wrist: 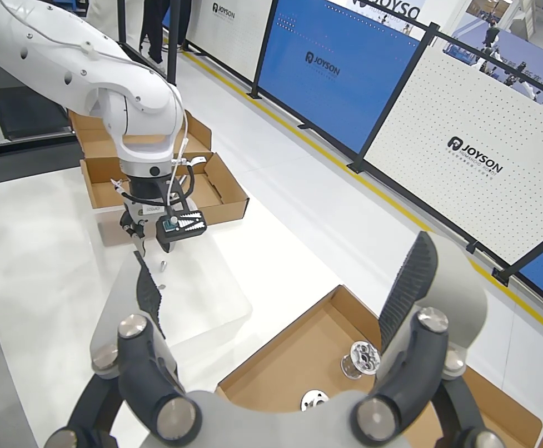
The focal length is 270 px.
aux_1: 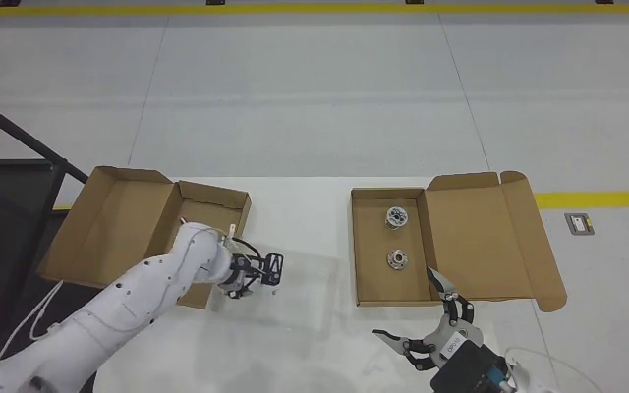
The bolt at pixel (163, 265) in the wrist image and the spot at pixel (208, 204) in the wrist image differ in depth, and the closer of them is the bolt at pixel (163, 265) in the wrist image.
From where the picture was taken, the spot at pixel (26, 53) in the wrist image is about 29.5 cm away.
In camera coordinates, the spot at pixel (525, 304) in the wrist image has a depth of 159.3 cm.
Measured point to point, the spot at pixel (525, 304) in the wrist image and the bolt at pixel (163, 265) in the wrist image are 219.2 cm apart.
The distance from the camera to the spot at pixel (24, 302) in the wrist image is 43.6 cm.
